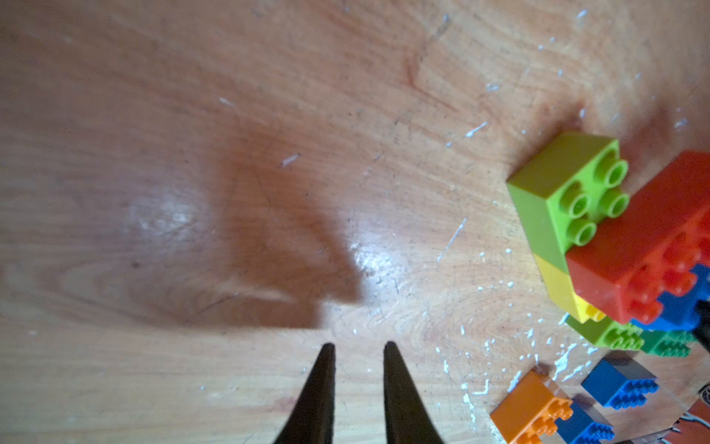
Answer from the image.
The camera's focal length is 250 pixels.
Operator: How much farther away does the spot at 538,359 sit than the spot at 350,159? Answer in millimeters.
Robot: 101 mm.
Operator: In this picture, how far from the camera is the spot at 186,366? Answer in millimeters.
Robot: It's about 93 mm away.
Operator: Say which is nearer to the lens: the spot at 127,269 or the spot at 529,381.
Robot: the spot at 127,269
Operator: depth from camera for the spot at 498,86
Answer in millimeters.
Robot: Roughly 87 mm from the viewpoint.
